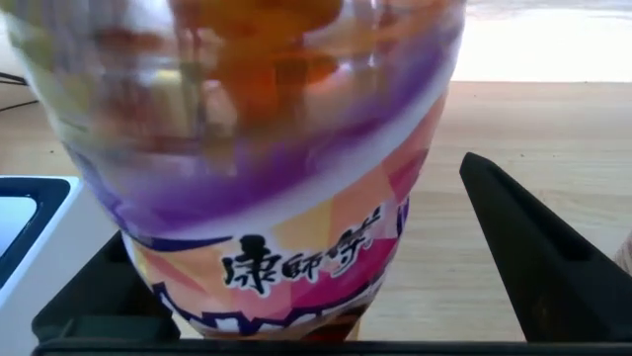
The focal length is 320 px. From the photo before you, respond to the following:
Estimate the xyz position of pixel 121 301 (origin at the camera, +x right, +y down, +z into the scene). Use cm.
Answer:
(-3.9, 2.5, 6.7)

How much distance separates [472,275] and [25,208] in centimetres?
26.0

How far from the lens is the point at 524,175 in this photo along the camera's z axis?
286 millimetres

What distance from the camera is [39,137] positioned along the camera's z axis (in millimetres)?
344

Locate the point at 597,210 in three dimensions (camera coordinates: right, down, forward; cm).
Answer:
(23.0, 2.4, 25.5)

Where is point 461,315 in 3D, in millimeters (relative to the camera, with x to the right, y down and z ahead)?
(90, 81, 191)

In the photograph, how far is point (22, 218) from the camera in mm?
161

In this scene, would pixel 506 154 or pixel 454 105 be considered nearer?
pixel 506 154

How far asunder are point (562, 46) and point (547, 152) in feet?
0.594

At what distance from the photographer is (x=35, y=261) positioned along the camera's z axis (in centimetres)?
14.6

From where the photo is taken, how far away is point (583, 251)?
0.251 feet

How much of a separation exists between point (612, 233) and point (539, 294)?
0.231 m

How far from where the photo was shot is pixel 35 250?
148 millimetres

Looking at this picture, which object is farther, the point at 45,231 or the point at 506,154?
the point at 506,154

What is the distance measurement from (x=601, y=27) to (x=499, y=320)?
398mm

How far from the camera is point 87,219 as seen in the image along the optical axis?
0.580 feet

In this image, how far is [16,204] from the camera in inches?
6.53

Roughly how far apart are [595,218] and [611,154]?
10.6cm

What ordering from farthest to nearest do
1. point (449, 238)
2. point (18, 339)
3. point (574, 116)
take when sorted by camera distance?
point (574, 116) → point (449, 238) → point (18, 339)

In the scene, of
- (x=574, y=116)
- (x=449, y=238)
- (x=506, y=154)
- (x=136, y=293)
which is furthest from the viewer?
(x=574, y=116)

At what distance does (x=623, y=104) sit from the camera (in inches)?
14.88

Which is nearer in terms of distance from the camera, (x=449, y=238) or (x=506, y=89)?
(x=449, y=238)

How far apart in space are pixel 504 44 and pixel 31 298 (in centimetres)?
49.4
